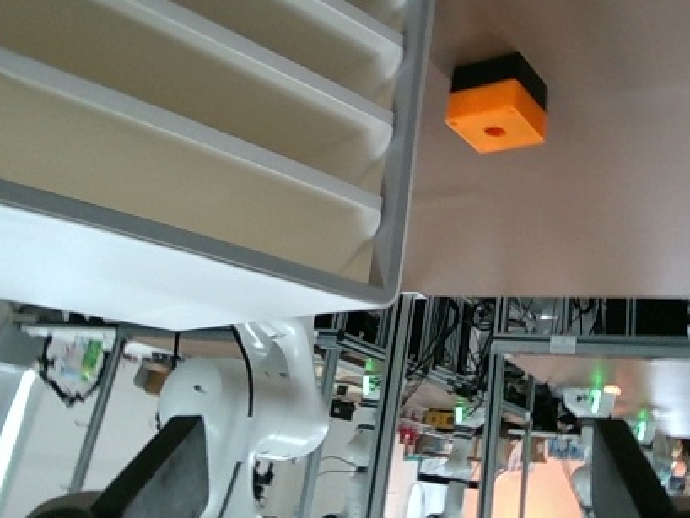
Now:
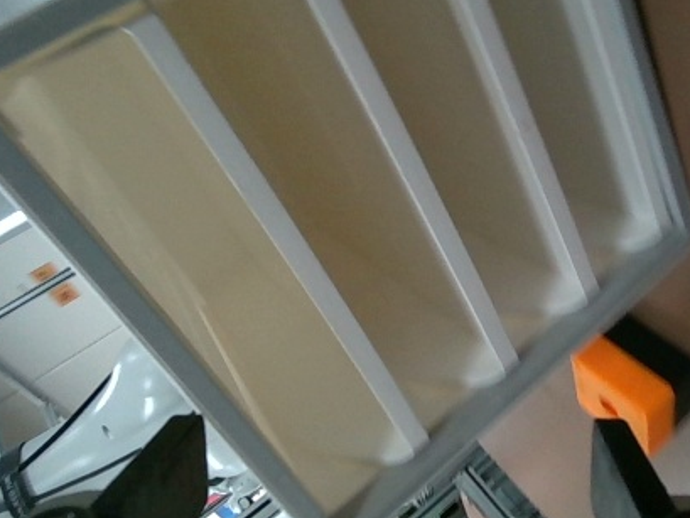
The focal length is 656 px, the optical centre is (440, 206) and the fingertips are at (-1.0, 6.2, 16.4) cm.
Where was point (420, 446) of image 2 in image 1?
[381, 205]
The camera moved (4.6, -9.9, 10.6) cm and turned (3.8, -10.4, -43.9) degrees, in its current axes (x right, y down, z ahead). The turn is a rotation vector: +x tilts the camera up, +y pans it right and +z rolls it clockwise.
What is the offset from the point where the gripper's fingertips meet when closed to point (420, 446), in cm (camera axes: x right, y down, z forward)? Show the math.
Same point in image 1: (381, 205)
Lens distortion: small
Corrected for the turn = (381, 205) rotated by (-3.8, 10.4, 43.9) degrees = (490, 247)
Disparity in y = 247 - 446 = -199 px
Pixels from centre = 247 - 206 = 41 px
Depth = (focal length * move down - pixels from centre * move ahead) / disparity = (656 * (-9.9) - 41 * 10.6) / (-199) = (-6494.4 - 434.6) / (-199) = -6929 / (-199) = 34.8 cm
Right of the camera = (x - centre x) * depth / focal length = (420 - 440) * 34.8 / 656 = -1.1 cm
Down from the camera = (y - centre y) * depth / focal length = (446 - 206) * 34.8 / 656 = 12.7 cm
From the fingertips = (right, down, depth) - fingertips = (-1.1, 12.7, 34.8) - (-1.0, 6.2, 16.4) = (-0.1, 6.5, 18.4) cm
Between the fingers? no
